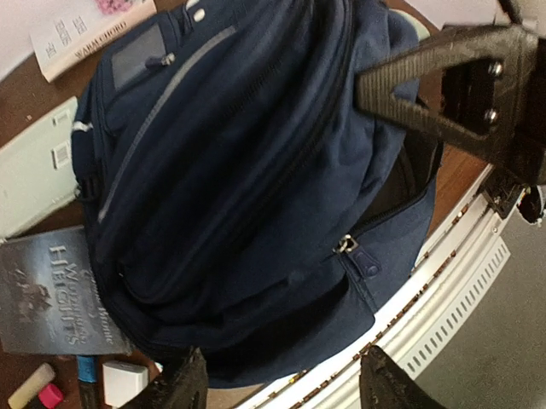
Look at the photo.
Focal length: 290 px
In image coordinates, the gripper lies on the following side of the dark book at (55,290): right.
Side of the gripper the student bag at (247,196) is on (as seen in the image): left
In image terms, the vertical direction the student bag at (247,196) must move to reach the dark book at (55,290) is down.
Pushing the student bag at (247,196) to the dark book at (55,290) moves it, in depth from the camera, farther
